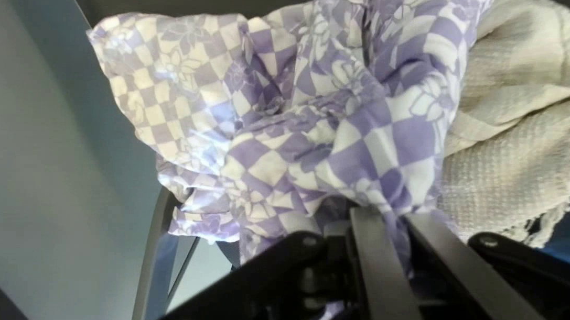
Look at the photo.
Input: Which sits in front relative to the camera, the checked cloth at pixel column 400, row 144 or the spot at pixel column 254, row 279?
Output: The spot at pixel column 254, row 279 is nearer the lens.
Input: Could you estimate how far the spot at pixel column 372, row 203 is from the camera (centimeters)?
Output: 13.5 cm from the camera.
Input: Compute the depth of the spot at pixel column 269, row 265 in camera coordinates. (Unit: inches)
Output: Maybe 4.1 in.
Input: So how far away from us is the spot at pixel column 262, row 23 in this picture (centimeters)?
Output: Its depth is about 24.9 cm.
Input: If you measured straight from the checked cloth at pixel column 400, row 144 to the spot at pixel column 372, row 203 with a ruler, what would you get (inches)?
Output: Estimated: 0.9 in.
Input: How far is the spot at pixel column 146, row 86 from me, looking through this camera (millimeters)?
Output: Around 289 mm.
